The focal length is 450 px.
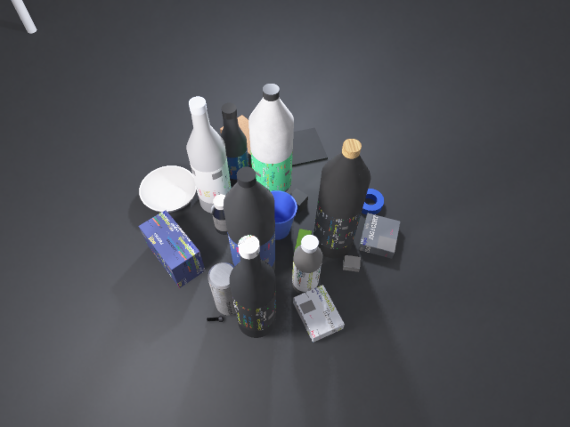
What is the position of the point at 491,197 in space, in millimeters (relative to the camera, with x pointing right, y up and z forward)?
(489, 39, 1066)

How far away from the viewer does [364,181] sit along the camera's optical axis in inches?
30.58

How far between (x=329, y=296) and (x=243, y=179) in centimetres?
33.1

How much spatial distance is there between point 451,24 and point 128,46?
101.8 centimetres

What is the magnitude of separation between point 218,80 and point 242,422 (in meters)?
0.900

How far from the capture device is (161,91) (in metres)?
1.251

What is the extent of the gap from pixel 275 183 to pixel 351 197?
23.4 centimetres

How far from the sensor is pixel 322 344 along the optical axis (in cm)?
86.5

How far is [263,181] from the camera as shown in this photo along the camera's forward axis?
0.969 meters

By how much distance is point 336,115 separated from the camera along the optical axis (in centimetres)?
120.9

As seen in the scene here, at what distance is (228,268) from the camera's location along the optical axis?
804mm

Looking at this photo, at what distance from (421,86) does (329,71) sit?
0.877ft

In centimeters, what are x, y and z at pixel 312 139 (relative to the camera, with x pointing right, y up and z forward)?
(7.0, 19.1, 115.1)

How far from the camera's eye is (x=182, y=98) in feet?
4.057

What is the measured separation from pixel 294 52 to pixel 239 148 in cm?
54.6

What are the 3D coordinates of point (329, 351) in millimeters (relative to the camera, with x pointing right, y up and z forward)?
(86, -265, 858)

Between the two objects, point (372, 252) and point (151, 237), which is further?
point (372, 252)

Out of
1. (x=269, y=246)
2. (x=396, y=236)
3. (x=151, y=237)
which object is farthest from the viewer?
(x=396, y=236)

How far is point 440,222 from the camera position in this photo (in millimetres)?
1024

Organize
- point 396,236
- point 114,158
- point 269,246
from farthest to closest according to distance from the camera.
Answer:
point 114,158, point 396,236, point 269,246

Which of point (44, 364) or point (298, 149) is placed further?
point (298, 149)

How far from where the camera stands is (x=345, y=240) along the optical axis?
0.912m
